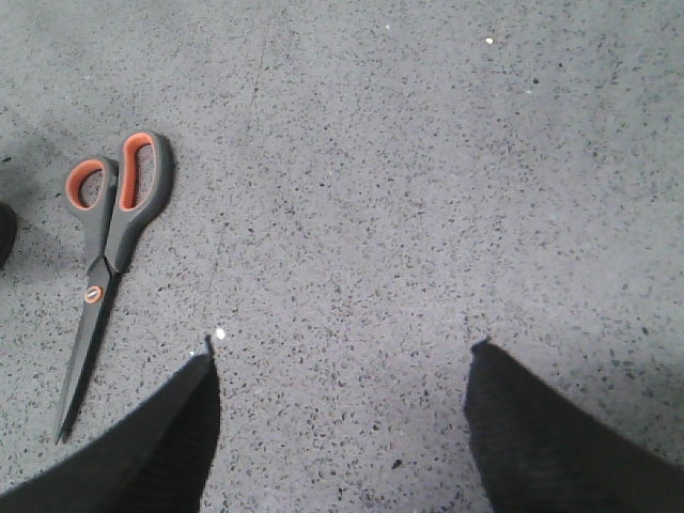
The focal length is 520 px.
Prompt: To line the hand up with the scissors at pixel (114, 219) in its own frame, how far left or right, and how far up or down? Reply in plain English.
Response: The alignment correction needed for the scissors at pixel (114, 219) in the end effector's frame is 14.1 cm left and 2.9 cm down.

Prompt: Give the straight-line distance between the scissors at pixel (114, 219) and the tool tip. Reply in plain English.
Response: The gap from the gripper tips to the scissors at pixel (114, 219) is around 25.8 cm.

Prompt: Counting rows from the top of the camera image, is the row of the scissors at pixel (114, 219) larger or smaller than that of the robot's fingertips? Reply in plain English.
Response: The row number is smaller for the scissors at pixel (114, 219).

